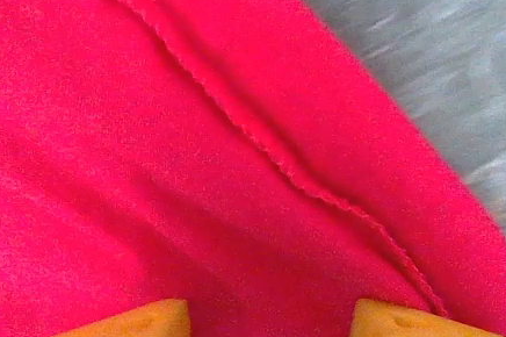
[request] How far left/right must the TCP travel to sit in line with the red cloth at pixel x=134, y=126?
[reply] 2.6 cm left
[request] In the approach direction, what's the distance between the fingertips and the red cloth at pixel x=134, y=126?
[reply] 1.0 cm
